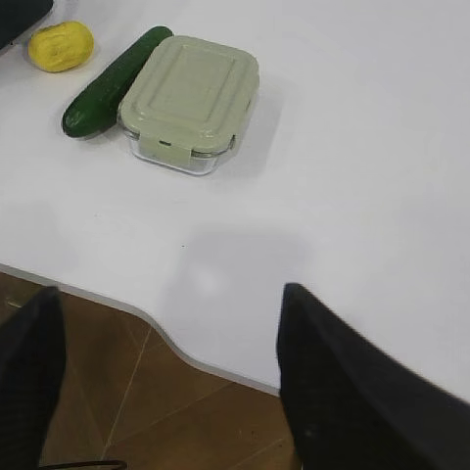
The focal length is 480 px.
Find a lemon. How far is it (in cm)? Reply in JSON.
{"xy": [60, 46], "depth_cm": 49.1}
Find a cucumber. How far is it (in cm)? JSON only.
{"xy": [115, 81], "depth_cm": 46.0}
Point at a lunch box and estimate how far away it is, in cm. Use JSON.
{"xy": [190, 93], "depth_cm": 41.9}
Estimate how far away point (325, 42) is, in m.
0.56
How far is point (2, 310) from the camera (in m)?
1.16
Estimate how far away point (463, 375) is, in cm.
34.4
